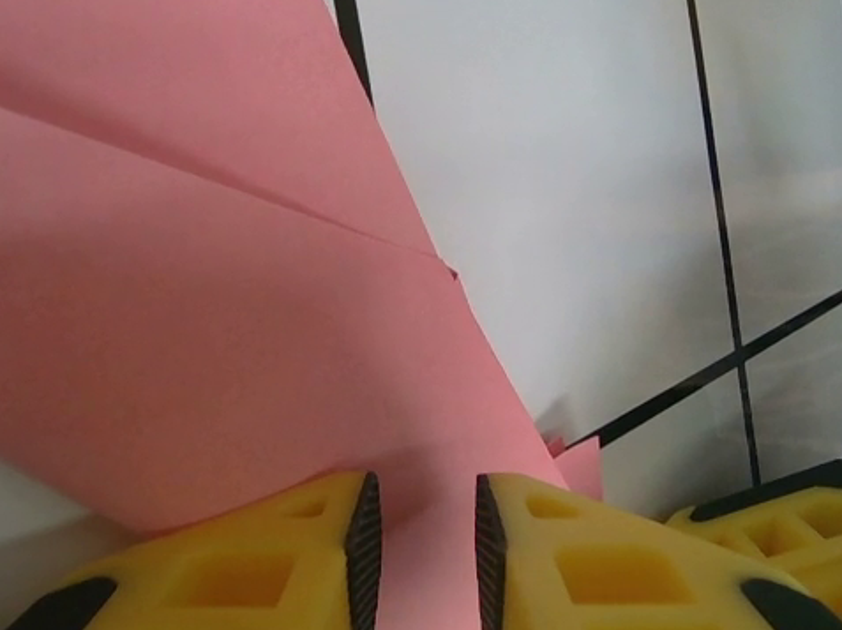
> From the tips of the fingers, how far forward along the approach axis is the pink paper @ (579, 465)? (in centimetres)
Around 2.7cm to go.
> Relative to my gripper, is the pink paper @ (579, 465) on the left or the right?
Looks like right.
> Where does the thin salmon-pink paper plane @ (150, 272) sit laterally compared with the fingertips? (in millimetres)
31mm to the left to line up with the thin salmon-pink paper plane @ (150, 272).
